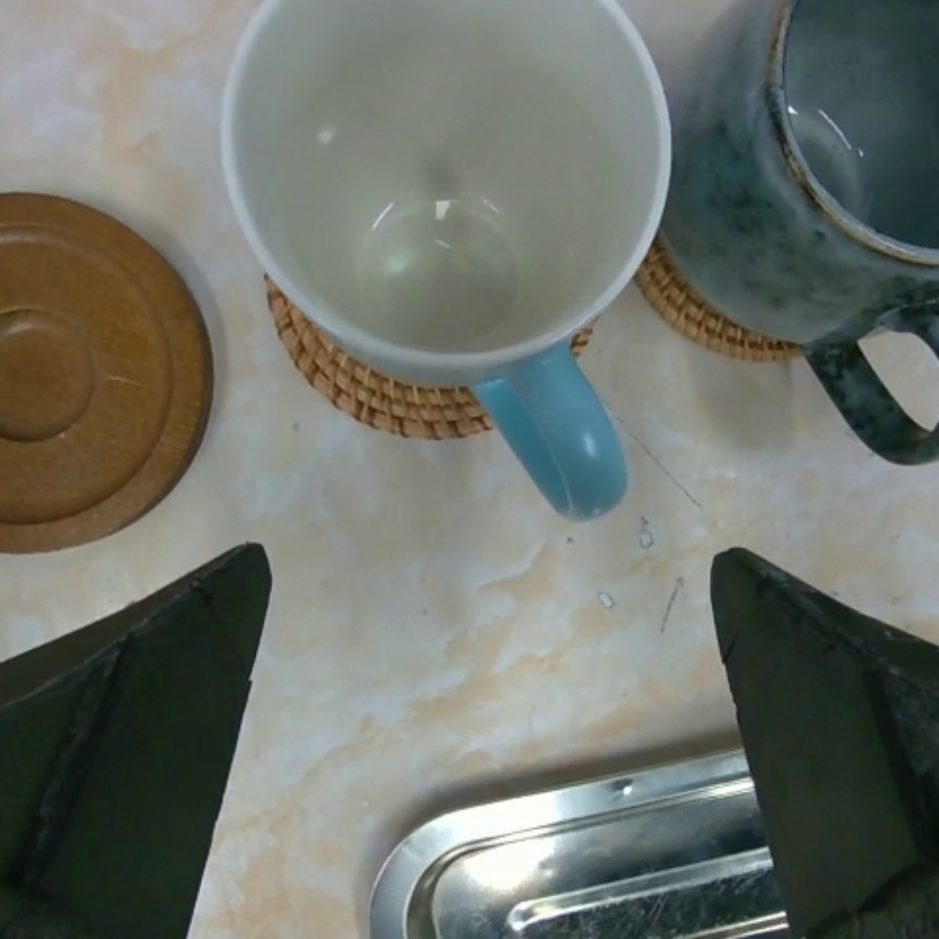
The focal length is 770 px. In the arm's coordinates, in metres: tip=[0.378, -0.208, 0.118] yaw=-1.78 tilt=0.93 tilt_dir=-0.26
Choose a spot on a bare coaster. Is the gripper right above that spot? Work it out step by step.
Bare coaster: at (32, 370)
Spot straight below the gripper: (477, 547)
Error right in the image ~ -0.138 m
Error up in the image ~ 0.056 m
Image right, in the arm's axes = (cos(yaw), sin(yaw)) = (cos(-1.78), sin(-1.78)) = (-0.208, -0.978)
Image up, in the arm's axes = (-sin(yaw), cos(yaw)) = (0.978, -0.208)
Move = error right * image right + error up * image up = -0.138 * (-0.208, -0.978) + 0.056 * (0.978, -0.208) = (0.083, 0.123) m
Target = tip + move = (0.378, -0.208) + (0.083, 0.123) = (0.461, -0.085) m
Distance to move = sqrt(0.083**2 + 0.123**2) = 0.148 m
Lined up (within 0.02 m)? 0.148 >= 0.02, so no
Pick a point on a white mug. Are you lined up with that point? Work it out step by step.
White mug: at (439, 177)
Spot straight below the gripper: (477, 547)
Error right in the image ~ -0.011 m
Error up in the image ~ 0.107 m
Image right, in the arm's axes = (cos(yaw), sin(yaw)) = (cos(-1.78), sin(-1.78)) = (-0.208, -0.978)
Image up, in the arm's axes = (-sin(yaw), cos(yaw)) = (0.978, -0.208)
Move = error right * image right + error up * image up = -0.011 * (-0.208, -0.978) + 0.107 * (0.978, -0.208) = (0.107, -0.011) m
Target = tip + move = (0.378, -0.208) + (0.107, -0.011) = (0.485, -0.219) m
Distance to move = sqrt(0.107**2 + (-0.011)**2) = 0.108 m
Lined up (within 0.02 m)? 0.108 >= 0.02, so no
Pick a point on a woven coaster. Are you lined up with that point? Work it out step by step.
Woven coaster: at (349, 382)
Spot straight below the gripper: (477, 547)
Error right in the image ~ -0.040 m
Error up in the image ~ 0.052 m
Image right, in the arm's axes = (cos(yaw), sin(yaw)) = (cos(-1.78), sin(-1.78)) = (-0.208, -0.978)
Image up, in the arm's axes = (-sin(yaw), cos(yaw)) = (0.978, -0.208)
Move = error right * image right + error up * image up = -0.040 * (-0.208, -0.978) + 0.052 * (0.978, -0.208) = (0.059, 0.028) m
Target = tip + move = (0.378, -0.208) + (0.059, 0.028) = (0.437, -0.180) m
Distance to move = sqrt(0.059**2 + 0.028**2) = 0.065 m
Lined up (within 0.02 m)? 0.065 >= 0.02, so no
